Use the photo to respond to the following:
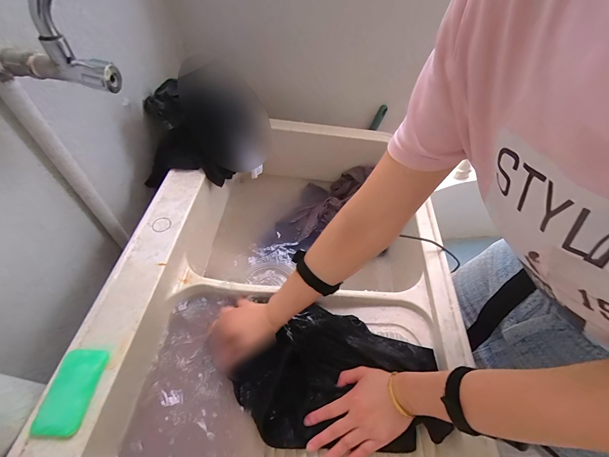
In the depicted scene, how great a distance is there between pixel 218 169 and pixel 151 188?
0.683ft

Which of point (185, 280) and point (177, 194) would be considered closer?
point (185, 280)

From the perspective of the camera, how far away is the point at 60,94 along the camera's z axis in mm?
450

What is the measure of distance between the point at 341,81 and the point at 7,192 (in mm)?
732

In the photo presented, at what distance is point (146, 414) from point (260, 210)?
1.883ft

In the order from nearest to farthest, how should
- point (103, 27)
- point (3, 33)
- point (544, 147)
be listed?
point (544, 147), point (3, 33), point (103, 27)

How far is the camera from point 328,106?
79.0cm

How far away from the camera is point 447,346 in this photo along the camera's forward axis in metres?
0.437

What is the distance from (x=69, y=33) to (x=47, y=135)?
0.206 m

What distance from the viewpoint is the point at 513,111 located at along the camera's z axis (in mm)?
200

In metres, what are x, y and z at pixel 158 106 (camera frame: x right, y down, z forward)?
(-0.345, -0.289, 0.658)

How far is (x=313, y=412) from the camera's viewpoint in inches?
16.69

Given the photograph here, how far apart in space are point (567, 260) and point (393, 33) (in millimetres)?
728

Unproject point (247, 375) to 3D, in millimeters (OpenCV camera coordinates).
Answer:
(-93, 240, 453)

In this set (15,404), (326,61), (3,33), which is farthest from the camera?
(326,61)

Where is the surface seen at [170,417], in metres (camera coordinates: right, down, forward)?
(-0.205, 0.289, 0.424)

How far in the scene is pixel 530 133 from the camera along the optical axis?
19.1cm

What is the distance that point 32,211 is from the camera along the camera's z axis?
430mm

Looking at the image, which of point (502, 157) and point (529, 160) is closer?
point (529, 160)

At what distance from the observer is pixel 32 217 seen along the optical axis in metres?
0.431

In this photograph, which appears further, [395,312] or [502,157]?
[395,312]

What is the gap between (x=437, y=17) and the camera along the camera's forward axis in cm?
69.1

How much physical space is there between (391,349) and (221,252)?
1.872 ft
